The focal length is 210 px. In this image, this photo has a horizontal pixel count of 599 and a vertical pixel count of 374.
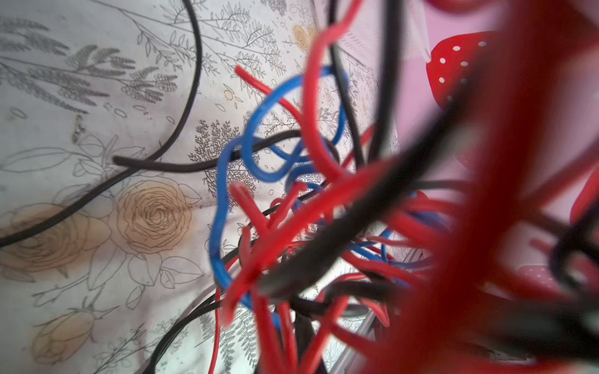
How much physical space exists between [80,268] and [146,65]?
10.7cm

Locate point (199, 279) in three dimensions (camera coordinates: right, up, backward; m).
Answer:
(-0.057, -0.049, -0.132)

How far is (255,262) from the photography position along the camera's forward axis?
2.41 inches

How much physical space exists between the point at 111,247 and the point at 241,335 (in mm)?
99

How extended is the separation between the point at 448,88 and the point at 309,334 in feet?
2.249

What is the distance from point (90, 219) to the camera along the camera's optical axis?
3.85 inches

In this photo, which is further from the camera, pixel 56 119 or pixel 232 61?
pixel 232 61

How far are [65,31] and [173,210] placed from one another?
9.3 centimetres

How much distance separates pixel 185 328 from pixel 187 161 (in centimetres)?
9.4

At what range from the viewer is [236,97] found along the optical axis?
170 millimetres

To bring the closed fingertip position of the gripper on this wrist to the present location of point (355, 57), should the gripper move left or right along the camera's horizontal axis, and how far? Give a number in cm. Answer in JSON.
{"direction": "right", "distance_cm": 11.5}

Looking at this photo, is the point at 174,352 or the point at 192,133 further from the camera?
the point at 192,133

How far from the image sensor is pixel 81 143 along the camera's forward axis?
0.323ft

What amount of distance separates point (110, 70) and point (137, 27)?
0.033 meters

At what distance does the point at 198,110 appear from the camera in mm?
144

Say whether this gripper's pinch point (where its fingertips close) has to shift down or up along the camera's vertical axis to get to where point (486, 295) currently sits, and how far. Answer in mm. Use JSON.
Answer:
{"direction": "up", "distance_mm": 30}

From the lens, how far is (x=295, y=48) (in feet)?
0.795

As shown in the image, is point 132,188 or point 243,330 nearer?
point 132,188

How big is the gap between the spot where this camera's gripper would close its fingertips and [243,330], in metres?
0.076

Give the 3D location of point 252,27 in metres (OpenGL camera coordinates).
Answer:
(-0.035, 0.146, -0.194)

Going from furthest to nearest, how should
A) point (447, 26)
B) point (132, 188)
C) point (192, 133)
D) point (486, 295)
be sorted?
point (447, 26), point (192, 133), point (132, 188), point (486, 295)

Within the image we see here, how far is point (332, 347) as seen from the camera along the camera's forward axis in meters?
0.230

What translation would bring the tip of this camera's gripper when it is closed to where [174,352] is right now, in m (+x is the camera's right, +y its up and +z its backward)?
(-0.064, -0.031, -0.023)

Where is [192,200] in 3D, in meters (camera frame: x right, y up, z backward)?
(-0.063, -0.003, -0.134)

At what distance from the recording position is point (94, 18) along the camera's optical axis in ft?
0.352

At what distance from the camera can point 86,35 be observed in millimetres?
104

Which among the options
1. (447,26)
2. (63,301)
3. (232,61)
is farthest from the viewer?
(447,26)
